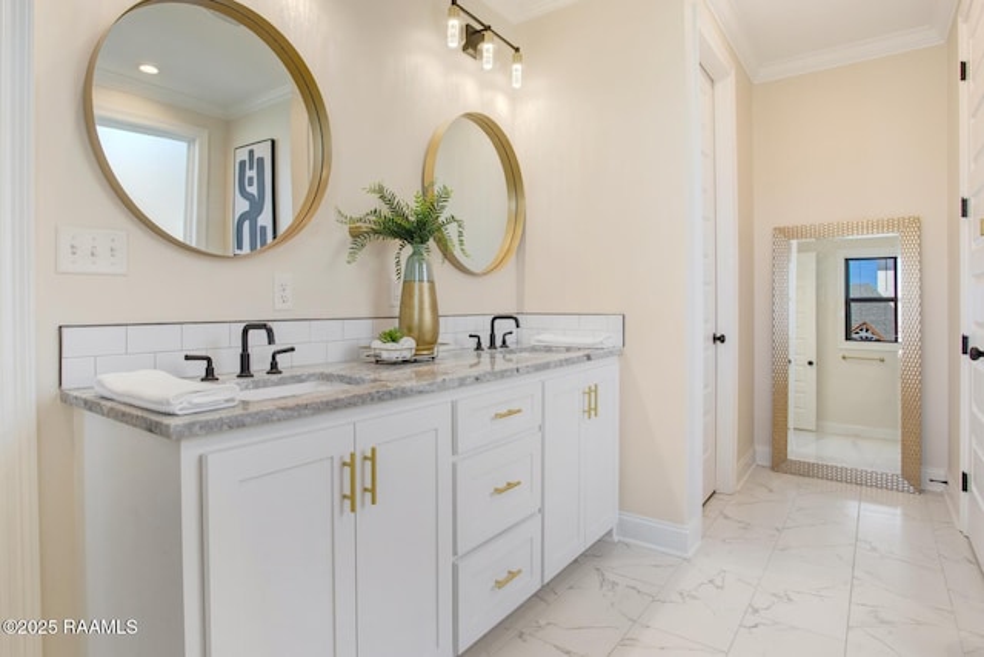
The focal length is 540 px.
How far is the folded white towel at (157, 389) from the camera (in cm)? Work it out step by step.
Edge pixels: (95, 379), (235, 405)
Actual size ~ 27.6 cm
Size in the image = sqrt((235 - 95)**2 + (405 - 379)**2) = 142 px
Distance from the camera = focal length * actual size / size in the image = 540 * 27.6 / 142 = 105.0 cm
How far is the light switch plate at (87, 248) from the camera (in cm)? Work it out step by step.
Edge pixels: (56, 250), (127, 252)
Actual size ~ 17.4 cm
Size in the image = sqrt((127 - 56)**2 + (252 - 250)**2) = 71 px
Distance from the camera = focal length * actual size / size in the image = 540 * 17.4 / 71 = 132.3 cm
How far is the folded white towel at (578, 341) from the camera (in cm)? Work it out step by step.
Edge pixels: (533, 339), (612, 342)
Actual size ~ 36.1 cm
Size in the image = sqrt((612 - 533)**2 + (342 - 339)**2) = 79 px
Distance from the camera = focal length * actual size / size in the image = 540 * 36.1 / 79 = 246.8 cm
